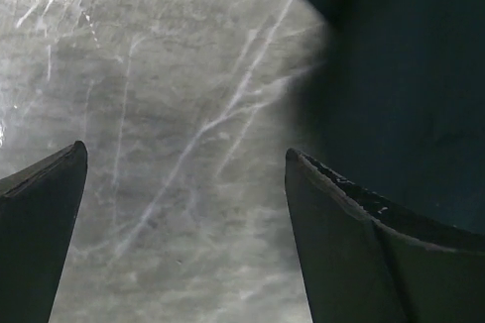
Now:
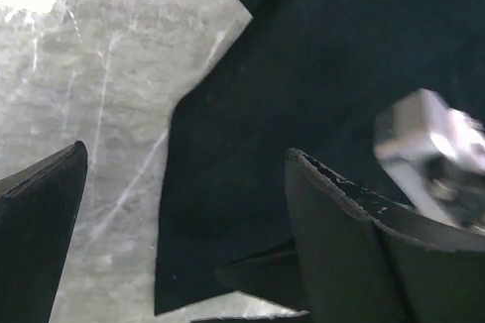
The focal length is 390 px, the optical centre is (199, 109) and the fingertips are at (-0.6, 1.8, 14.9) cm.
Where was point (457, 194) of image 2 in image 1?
out of view
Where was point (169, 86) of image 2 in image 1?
[195, 92]
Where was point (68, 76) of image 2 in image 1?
[86, 85]
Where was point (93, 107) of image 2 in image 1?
[114, 117]
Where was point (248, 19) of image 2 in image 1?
[284, 14]
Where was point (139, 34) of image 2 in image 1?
[162, 35]
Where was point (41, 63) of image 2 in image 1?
[55, 72]
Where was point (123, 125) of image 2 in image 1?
[145, 135]
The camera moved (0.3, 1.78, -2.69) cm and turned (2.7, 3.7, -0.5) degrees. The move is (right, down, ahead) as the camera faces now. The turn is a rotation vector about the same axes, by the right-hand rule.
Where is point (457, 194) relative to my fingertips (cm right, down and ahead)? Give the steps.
In image 1: out of view, so can't triangulate
Depth: about 13.2 cm
Right of the camera: about 8.9 cm
Down from the camera: about 2.9 cm
From the fingertips = (right, down, depth) - fingertips = (8.9, 2.9, 13.2) - (-0.6, 1.8, 14.9) = (9.5, 1.1, -1.7) cm
If I closed now, would that point be between the fingertips? no
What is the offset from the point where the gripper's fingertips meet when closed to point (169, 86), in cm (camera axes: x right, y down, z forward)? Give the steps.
In image 1: (195, 92)
Lens distortion: small
Without the rotation = (195, 92) rotated by (-2.7, -3.7, 0.5) degrees = (170, 110)
Disparity in y = 110 - 86 = 24 px
Pixels from centre = 110 - 109 = 1 px
Depth = (focal length * move down - pixels from centre * move ahead) / disparity = (390 * 1.78 - 1 * (-2.69)) / 24 = (694.2 - (-2.69)) / 24 = 696.89 / 24 = 29.0 cm
Right of the camera = (x - centre x) * depth / focal length = (169 - 199) * 29.0 / 390 = -2.2 cm
Down from the camera = (y - centre y) * depth / focal length = (86 - 109) * 29.0 / 390 = -1.7 cm
From the fingertips = (right, down, depth) - fingertips = (-2.2, -1.7, 29.0) - (-0.6, 1.8, 14.9) = (-1.6, -3.5, 14.1) cm
If I closed now, would that point be between the fingertips? no
